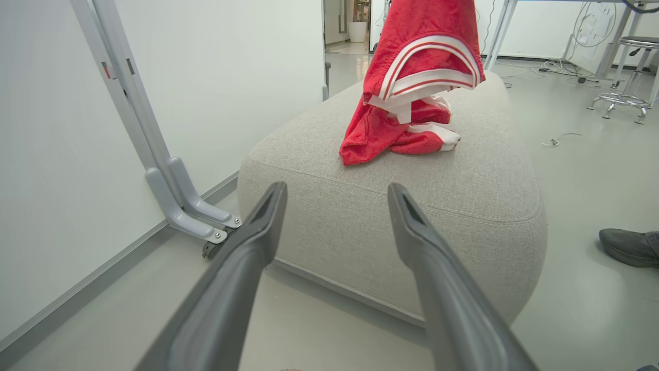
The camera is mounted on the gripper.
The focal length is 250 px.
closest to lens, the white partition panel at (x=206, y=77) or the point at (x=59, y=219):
the point at (x=59, y=219)
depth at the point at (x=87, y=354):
0.480 m
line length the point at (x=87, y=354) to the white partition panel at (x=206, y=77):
0.727 m
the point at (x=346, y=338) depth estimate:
0.511 m
